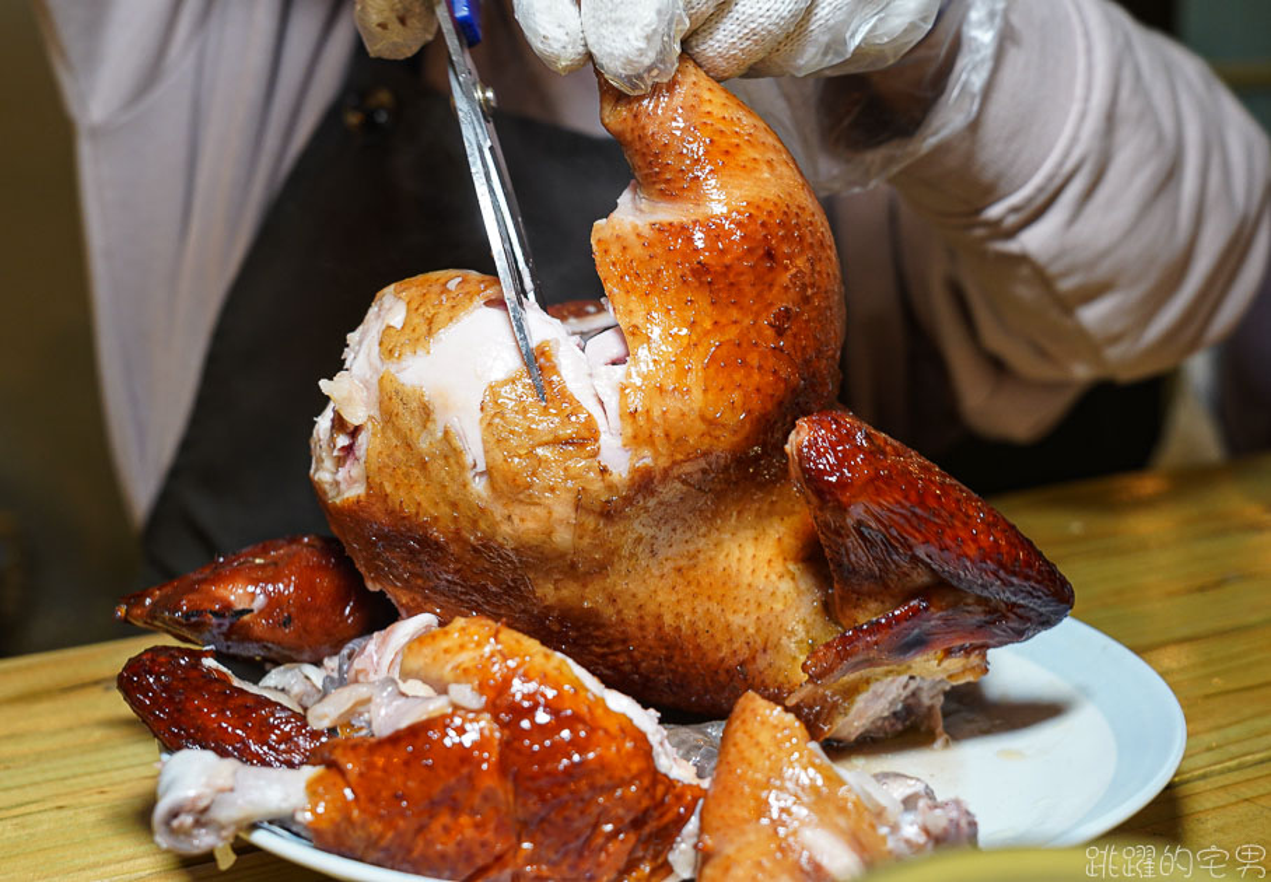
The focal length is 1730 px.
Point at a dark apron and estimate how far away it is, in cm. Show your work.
Location: (380, 241)
Edge pixels: (219, 318), (1149, 395)
Size in the image = sqrt((1149 - 219)^2 + (395 - 318)^2) = 933 px
True size ≈ 36.0 cm
Depth = focal length * true size / size in the image = 1730 * 36.0 / 933 = 66.8 cm
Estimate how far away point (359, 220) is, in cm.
65.3
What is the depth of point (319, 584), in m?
0.480
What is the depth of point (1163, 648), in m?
0.543
